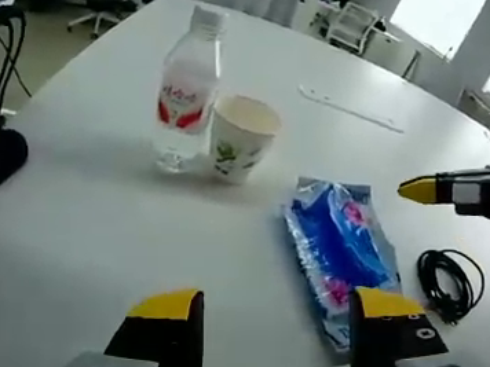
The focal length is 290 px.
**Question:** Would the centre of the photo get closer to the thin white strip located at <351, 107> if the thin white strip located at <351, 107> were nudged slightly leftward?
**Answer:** yes

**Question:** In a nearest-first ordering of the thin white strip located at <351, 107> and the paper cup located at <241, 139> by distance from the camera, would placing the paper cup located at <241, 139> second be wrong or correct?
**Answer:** wrong

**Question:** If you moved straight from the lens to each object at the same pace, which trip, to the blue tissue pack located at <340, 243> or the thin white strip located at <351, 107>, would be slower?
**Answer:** the thin white strip

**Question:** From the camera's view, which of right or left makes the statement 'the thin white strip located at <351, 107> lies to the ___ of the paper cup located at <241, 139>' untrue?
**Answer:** left

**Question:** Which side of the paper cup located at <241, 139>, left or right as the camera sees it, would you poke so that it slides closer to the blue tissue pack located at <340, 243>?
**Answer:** left

